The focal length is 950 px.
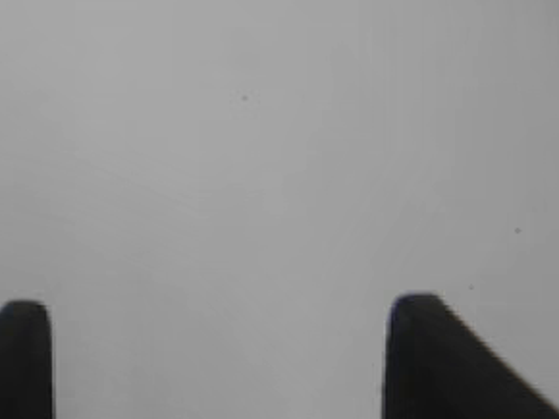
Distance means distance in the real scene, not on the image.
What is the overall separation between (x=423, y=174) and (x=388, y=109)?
3.1 centimetres

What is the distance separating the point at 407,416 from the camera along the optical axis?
113 millimetres

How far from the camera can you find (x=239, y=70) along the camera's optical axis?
0.359 m

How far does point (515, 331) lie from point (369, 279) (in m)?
0.045

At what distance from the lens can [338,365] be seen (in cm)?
29.0

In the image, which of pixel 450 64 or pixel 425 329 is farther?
pixel 450 64

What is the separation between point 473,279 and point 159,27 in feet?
0.513

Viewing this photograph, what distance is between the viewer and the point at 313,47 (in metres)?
0.366

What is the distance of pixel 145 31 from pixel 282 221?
0.106 metres

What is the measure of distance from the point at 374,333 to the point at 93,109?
13.1 centimetres

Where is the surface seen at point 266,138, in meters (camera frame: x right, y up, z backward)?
(-0.004, 0.025, -0.339)

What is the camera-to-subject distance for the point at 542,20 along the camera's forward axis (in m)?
0.376

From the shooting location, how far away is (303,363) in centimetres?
29.0

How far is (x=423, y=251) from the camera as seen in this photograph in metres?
0.313

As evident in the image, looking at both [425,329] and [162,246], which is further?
[162,246]

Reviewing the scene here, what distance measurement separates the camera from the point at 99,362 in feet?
0.944

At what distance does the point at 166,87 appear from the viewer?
0.353 metres

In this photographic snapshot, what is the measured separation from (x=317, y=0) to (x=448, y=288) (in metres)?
0.138

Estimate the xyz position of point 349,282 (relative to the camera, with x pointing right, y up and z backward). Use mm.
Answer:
(22, -23, -306)

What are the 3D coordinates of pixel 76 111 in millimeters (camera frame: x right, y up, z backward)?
(-75, 36, -346)

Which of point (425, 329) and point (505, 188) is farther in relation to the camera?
point (505, 188)
